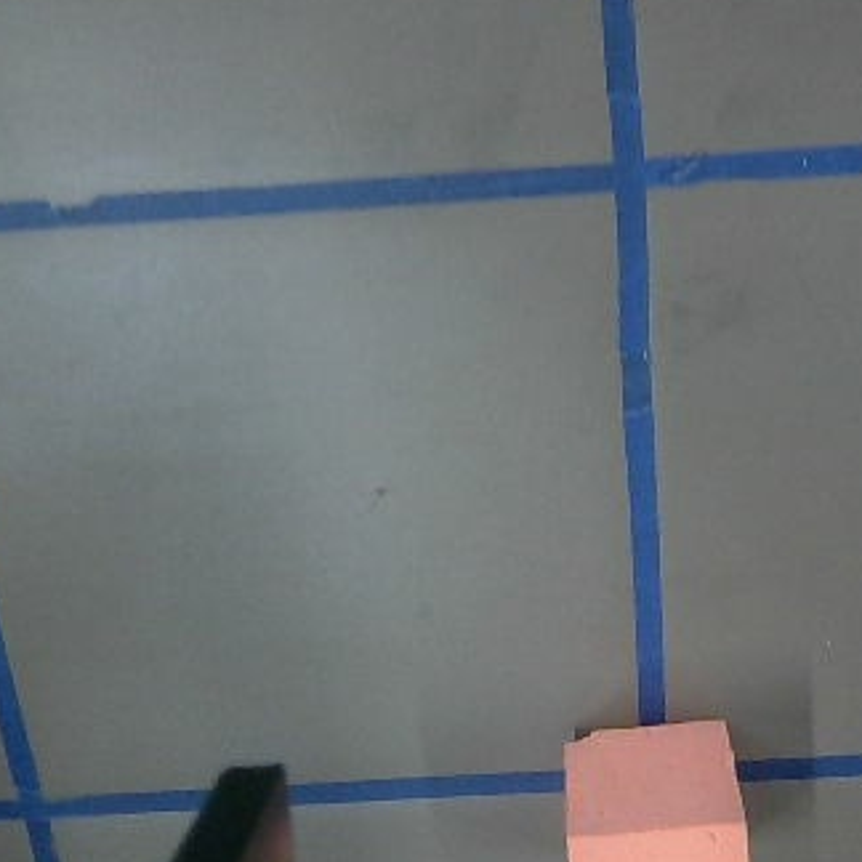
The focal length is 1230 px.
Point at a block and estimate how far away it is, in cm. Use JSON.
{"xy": [658, 847], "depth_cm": 41.7}
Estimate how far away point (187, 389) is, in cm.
42.6
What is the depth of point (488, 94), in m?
0.393
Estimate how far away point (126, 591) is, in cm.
45.3
